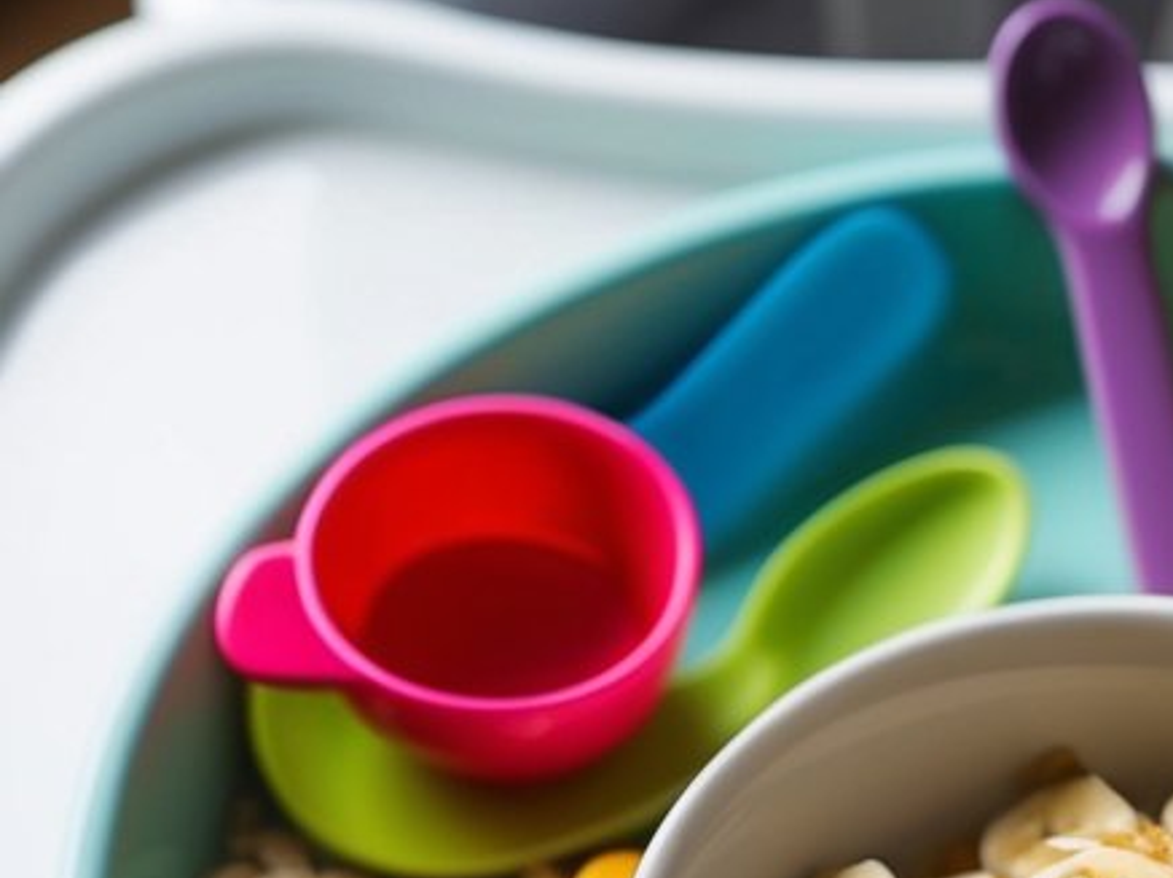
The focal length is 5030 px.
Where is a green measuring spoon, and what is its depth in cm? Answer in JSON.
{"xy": [758, 661], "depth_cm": 64.8}
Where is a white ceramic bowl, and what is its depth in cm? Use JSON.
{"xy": [1139, 737], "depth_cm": 61.0}
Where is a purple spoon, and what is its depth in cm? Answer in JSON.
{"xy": [1107, 272], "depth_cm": 67.2}
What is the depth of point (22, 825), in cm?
63.1
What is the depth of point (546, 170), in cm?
71.0
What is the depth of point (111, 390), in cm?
68.2
